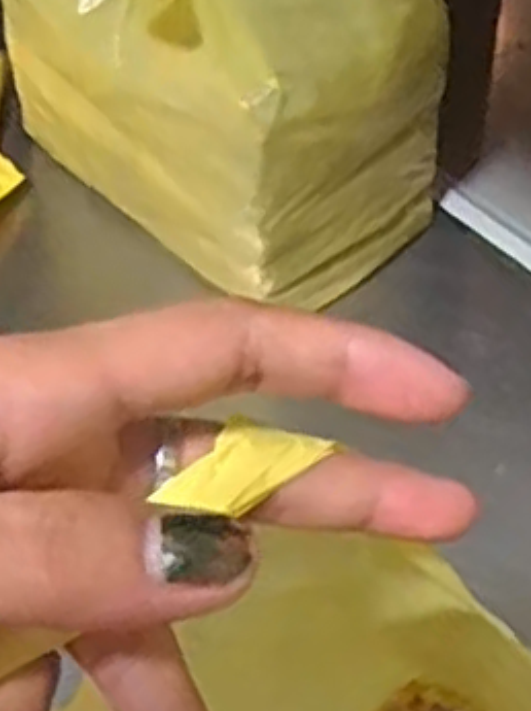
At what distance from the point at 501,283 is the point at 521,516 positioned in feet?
0.549

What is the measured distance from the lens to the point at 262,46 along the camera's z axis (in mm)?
574

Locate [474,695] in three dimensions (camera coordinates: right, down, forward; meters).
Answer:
(0.076, 0.123, 0.430)

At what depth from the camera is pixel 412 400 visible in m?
0.210

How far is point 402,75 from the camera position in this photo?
605mm

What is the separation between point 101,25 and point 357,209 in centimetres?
16.7

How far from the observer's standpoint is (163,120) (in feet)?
1.954

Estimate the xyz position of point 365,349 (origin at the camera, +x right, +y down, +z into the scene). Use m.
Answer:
(0.017, -0.001, 0.205)

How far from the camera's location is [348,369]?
0.671 feet

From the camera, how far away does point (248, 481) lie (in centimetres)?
21.4

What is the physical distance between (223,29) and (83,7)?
8.1 cm

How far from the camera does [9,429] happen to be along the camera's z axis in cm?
18.2

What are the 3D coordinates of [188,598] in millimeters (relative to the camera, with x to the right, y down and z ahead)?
(-11, 34, 169)

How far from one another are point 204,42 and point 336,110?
0.072 m

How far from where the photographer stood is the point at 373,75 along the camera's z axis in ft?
1.933

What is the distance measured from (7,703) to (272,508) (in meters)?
0.057

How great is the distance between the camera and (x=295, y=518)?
0.224 meters
